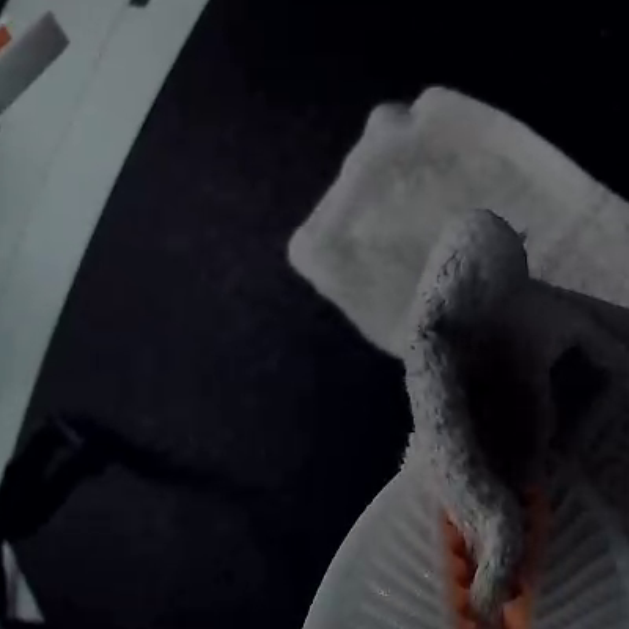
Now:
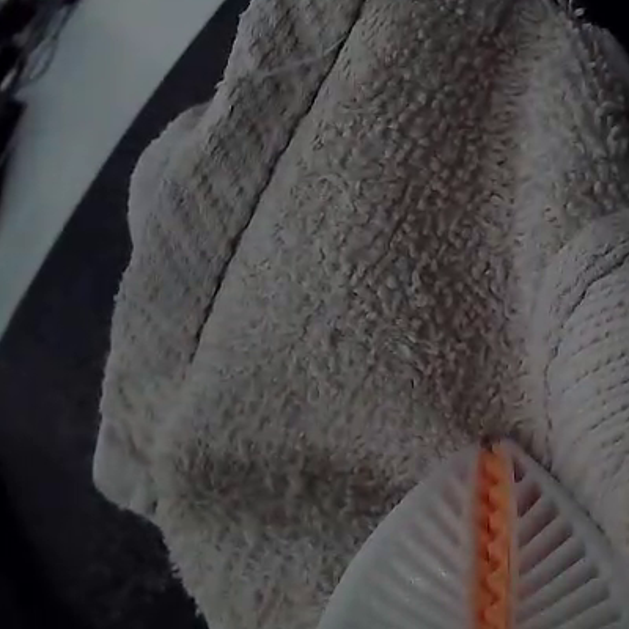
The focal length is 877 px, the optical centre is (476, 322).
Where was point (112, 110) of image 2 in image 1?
[83, 164]
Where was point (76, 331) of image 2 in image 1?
[133, 304]
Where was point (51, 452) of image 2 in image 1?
[139, 382]
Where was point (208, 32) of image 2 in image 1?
[165, 95]
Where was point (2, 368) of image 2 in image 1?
[60, 359]
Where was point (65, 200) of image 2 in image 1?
[62, 236]
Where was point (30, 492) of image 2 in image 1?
[128, 415]
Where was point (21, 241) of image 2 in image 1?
[22, 279]
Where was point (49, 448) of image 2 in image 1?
[137, 380]
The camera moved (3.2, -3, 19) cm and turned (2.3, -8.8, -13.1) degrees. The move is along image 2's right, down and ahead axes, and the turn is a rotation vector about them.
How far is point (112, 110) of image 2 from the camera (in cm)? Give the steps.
In image 1: (83, 164)
Lens distortion: too large to triangulate
Depth by eye ≈ 43.5 cm
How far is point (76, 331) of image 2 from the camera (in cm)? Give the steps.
In image 1: (133, 304)
Lens distortion: too large to triangulate
Depth by eye ≈ 29.5 cm
